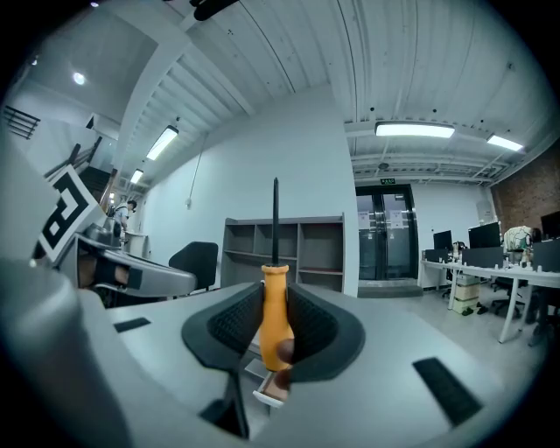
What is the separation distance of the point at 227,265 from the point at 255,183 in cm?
75.1

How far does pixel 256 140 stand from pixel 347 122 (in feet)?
4.729

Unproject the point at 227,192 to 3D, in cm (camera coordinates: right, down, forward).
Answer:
(-52.0, -29.6, 128.9)

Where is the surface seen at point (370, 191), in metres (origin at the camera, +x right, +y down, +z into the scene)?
(2.400, -0.773, 2.987)

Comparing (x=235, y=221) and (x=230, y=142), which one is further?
(x=230, y=142)

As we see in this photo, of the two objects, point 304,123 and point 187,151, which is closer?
point 304,123

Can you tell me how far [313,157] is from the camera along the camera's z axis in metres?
0.943

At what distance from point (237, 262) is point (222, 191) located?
30.31 inches

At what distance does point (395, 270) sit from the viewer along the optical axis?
94.77 inches

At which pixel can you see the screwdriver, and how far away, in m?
(276, 311), 0.096 m

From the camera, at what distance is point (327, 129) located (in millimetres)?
932

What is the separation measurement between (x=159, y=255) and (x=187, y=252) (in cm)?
196.9

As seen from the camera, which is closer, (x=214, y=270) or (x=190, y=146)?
(x=214, y=270)

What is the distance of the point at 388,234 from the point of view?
2639mm

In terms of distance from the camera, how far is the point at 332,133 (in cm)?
91.3

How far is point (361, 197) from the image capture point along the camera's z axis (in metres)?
3.077

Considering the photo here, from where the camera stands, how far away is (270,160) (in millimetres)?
1116

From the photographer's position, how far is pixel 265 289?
102mm

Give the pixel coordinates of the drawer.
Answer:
(268, 387)
